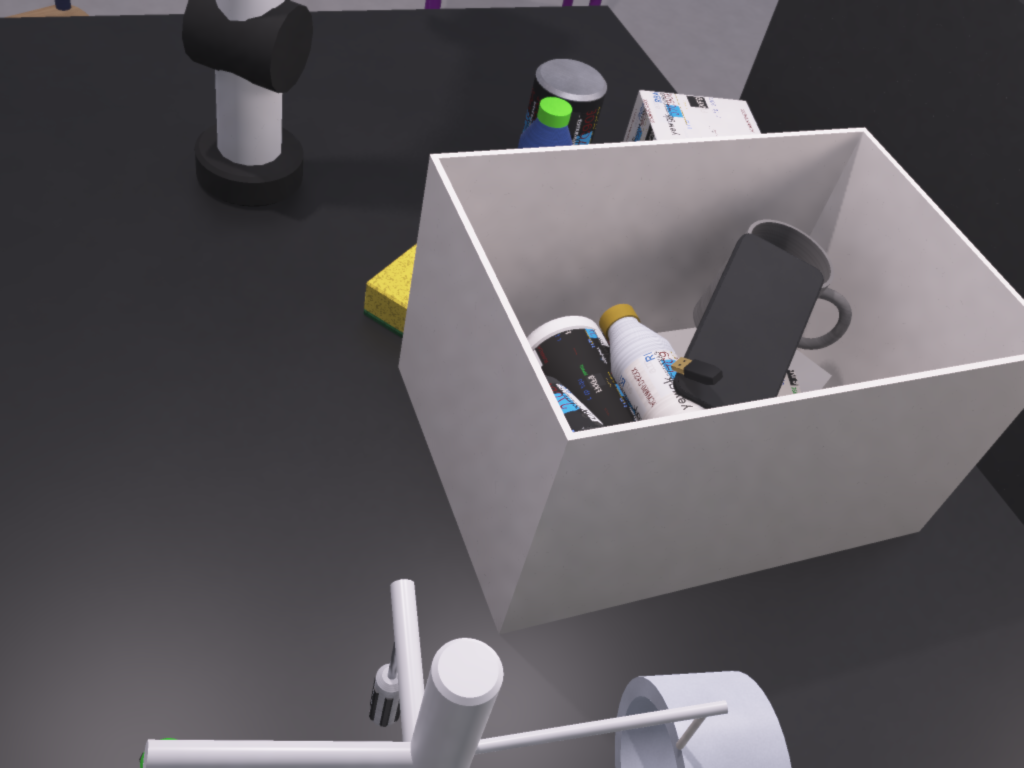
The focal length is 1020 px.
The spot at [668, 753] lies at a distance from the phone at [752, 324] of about 13.6 in.
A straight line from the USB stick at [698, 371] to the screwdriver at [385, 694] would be 12.0 in long.
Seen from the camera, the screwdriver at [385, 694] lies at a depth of 21.7 in.
